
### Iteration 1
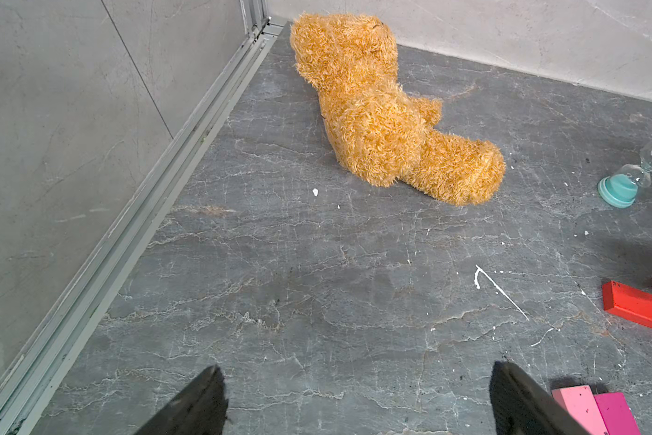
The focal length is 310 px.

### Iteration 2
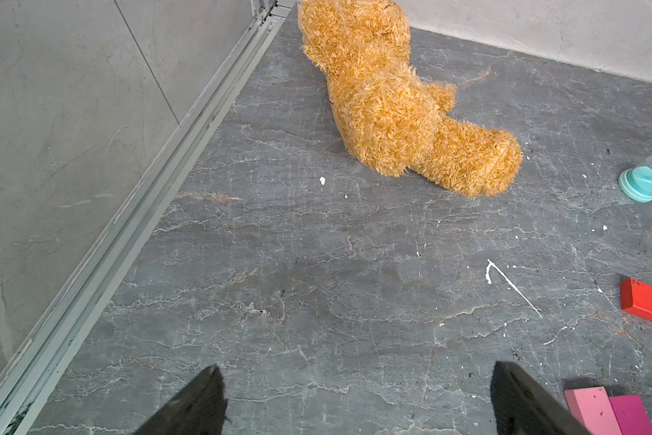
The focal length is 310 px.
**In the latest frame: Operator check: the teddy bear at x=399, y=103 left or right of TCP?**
Right.

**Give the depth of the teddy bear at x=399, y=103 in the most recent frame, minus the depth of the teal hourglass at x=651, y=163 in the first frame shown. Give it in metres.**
-0.142 m.

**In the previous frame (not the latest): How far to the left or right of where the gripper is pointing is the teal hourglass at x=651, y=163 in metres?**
Right 0.330 m.

